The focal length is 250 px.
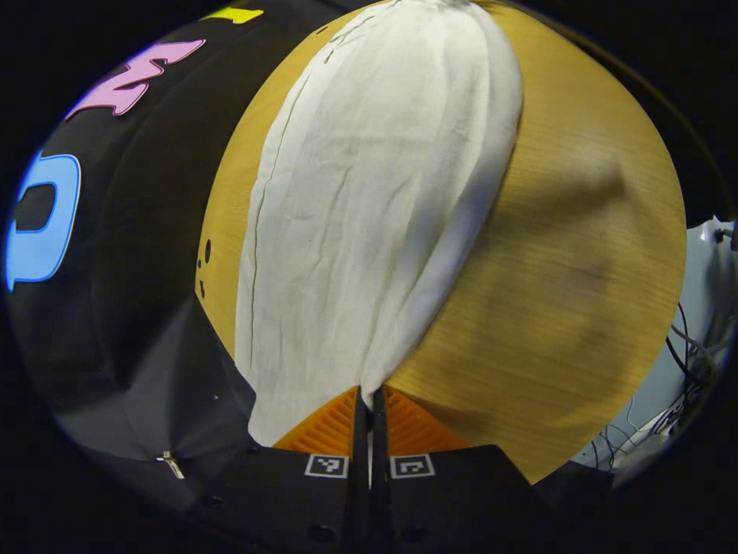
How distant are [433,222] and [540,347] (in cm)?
8.7

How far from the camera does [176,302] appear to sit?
1.701ft

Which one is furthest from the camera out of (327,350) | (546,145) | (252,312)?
(252,312)

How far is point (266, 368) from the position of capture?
23.8 centimetres

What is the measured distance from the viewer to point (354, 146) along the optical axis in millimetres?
159

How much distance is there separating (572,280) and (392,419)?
109 millimetres

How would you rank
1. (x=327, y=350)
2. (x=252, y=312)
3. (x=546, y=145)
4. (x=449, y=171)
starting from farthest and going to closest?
(x=252, y=312)
(x=327, y=350)
(x=449, y=171)
(x=546, y=145)

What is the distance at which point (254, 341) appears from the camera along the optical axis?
25.7cm

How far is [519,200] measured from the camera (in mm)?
90

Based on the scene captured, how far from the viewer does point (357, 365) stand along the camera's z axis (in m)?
0.153

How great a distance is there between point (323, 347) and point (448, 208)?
5.52 inches

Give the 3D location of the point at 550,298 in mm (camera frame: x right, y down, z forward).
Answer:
(77, 10, 83)

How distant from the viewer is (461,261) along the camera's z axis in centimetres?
10.9

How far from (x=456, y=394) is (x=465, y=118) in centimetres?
17.1

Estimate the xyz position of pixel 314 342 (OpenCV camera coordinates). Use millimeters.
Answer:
(-43, 59, 185)

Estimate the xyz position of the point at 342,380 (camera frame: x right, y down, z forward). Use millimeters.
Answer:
(-19, 84, 161)

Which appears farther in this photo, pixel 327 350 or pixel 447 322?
pixel 327 350

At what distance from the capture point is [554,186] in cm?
7.7

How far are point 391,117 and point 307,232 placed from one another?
0.396ft

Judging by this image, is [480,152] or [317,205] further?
[317,205]

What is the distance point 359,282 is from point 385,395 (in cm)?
8.0

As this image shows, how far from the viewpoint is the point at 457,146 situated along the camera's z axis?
108mm
